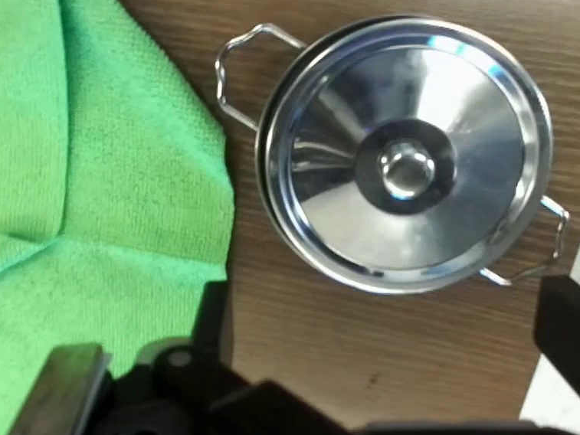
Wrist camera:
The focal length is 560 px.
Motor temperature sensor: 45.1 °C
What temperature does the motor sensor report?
The motor sensor reports 45.1 °C.

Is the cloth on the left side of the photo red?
No, the cloth is green.

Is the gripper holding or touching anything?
The gripper does not appear to be holding anything.

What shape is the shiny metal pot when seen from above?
Round, like a circle.

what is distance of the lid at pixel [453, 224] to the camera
9.1 in

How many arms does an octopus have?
An octopus has eight arms.

